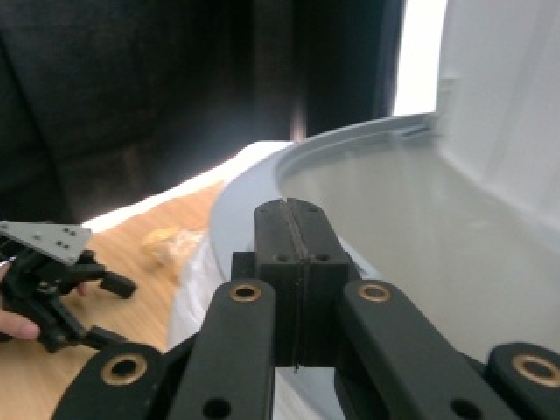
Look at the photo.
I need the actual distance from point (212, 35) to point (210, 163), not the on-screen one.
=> 49.4 cm.
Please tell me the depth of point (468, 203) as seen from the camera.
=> 24.3 cm.
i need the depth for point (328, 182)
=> 23.8 cm.
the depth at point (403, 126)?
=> 24.4 cm.
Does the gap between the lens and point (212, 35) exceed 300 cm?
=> No.
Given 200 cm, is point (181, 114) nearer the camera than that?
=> Yes.
